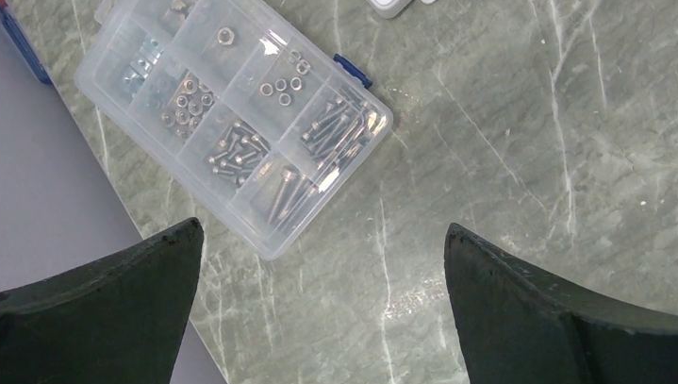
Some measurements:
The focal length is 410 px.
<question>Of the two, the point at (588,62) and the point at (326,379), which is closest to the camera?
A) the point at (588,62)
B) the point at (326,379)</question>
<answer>A</answer>
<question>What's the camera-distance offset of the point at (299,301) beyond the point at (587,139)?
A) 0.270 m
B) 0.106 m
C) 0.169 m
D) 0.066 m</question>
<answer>D</answer>
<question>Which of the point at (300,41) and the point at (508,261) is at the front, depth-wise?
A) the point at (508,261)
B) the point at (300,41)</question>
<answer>A</answer>
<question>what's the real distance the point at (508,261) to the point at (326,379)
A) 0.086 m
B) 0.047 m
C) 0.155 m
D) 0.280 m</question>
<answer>D</answer>
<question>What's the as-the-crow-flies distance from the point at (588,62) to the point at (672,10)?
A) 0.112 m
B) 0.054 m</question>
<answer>B</answer>
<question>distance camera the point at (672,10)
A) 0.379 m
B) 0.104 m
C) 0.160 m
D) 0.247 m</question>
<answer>D</answer>
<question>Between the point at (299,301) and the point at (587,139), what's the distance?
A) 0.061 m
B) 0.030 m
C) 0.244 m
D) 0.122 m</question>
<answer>C</answer>
